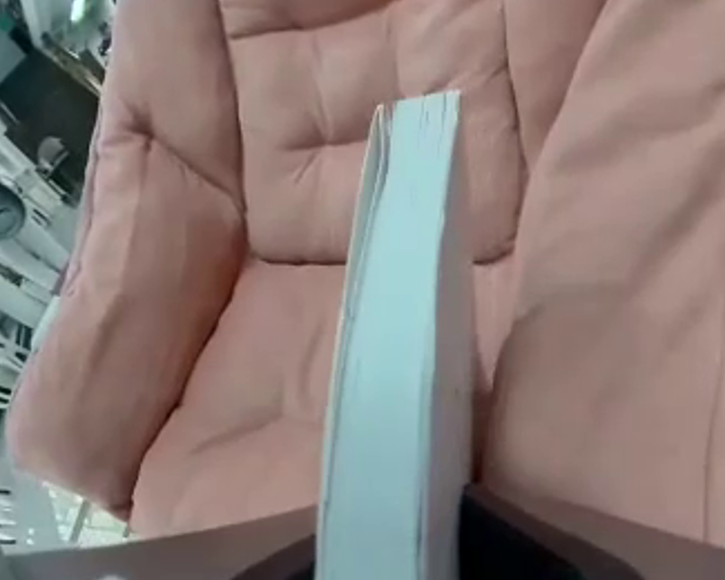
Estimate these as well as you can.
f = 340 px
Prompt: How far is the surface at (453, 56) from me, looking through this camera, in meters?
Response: It's 0.260 meters away.

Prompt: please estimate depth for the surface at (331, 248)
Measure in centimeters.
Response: Close to 40.1 centimeters.

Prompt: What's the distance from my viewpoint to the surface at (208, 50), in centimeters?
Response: It's about 38.0 centimeters away.

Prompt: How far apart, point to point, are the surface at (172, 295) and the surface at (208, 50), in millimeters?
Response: Best guess: 297 millimeters.

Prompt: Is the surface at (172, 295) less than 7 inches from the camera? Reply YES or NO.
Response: NO.

